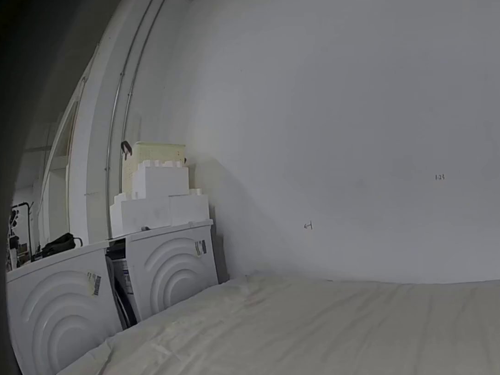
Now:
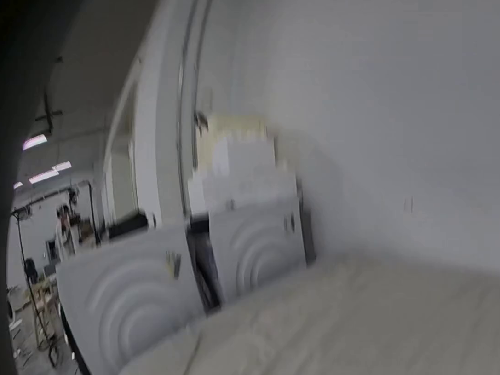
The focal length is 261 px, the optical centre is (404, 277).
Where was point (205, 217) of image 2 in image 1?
[122, 239]
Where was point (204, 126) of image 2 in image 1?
[128, 153]
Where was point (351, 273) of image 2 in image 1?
[253, 290]
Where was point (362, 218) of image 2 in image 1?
[267, 239]
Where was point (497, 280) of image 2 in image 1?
[389, 287]
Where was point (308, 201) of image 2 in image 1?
[220, 226]
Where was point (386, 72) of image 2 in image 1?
[291, 98]
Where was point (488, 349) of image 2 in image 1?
[358, 343]
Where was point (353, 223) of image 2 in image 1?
[260, 244]
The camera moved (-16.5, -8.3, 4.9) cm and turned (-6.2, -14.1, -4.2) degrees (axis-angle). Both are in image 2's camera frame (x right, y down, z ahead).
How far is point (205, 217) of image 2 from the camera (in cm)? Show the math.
Same point in image 1: (122, 239)
Lens distortion: too large to triangulate
Depth by eye ≈ 85.4 cm
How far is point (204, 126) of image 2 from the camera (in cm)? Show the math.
Same point in image 1: (128, 153)
Lens distortion: too large to triangulate
Depth by eye ≈ 96.3 cm
